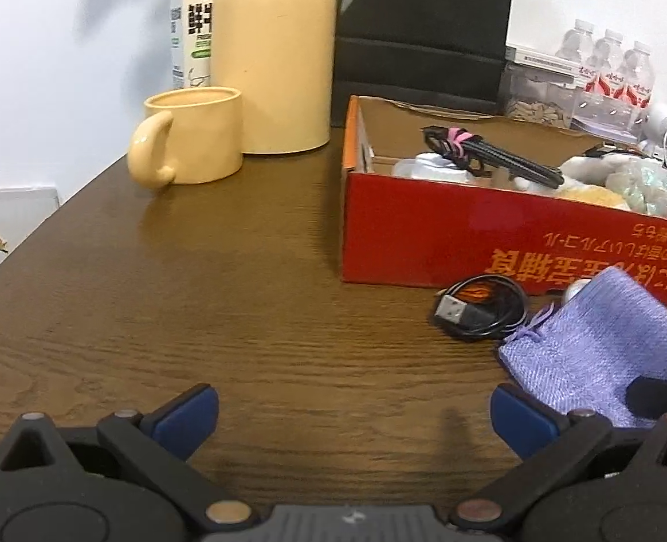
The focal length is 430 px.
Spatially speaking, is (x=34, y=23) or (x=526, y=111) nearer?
(x=526, y=111)

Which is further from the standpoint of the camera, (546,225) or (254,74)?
(254,74)

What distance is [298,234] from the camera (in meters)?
0.31

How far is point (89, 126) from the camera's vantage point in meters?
0.69

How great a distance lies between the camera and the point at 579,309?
8.03 inches

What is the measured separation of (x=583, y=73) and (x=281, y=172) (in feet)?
1.70

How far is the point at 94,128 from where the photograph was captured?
697mm

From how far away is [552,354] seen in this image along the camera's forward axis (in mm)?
197

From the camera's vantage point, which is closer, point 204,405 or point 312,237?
point 204,405

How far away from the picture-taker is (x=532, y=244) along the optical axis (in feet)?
0.76

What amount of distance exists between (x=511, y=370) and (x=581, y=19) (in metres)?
0.67

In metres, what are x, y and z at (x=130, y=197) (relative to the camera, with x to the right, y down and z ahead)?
(-0.185, -0.067, 0.356)

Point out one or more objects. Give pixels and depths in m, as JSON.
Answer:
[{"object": "purple cloth pouch", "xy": [611, 340], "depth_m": 0.184}, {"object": "red box", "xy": [473, 238], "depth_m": 0.232}, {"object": "wooden table", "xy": [243, 312], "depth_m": 0.232}, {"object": "yellow jug", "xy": [275, 36], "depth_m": 0.382}]

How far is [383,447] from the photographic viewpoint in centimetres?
16.3

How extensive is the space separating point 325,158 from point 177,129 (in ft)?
0.53

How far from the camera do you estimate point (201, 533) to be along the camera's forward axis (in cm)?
5.5

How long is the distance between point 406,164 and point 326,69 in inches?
8.35

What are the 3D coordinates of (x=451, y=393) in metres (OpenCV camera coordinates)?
(0.054, 0.057, 0.188)
